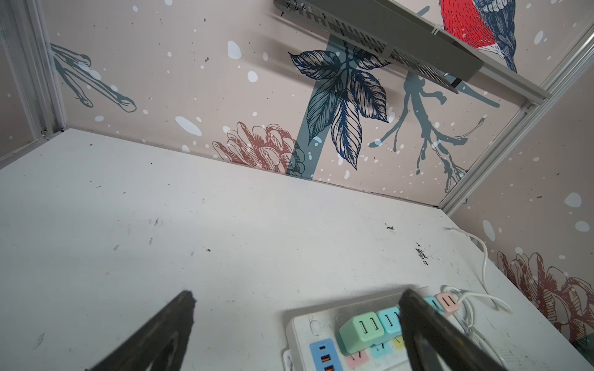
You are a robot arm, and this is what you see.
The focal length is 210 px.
At what distance from the camera does pixel column 260, row 188 appear? Tell me briefly. Roughly 50.8 cm.
What's the depth to pixel column 535, row 156? Tell me briefly. About 60.9 cm.
Estimate how far from the lens pixel column 288, row 48 is. Tell me briefly. Somewhere near 47.7 cm.
depth of pixel column 479, row 212
Tell me briefly. About 72.4 cm.
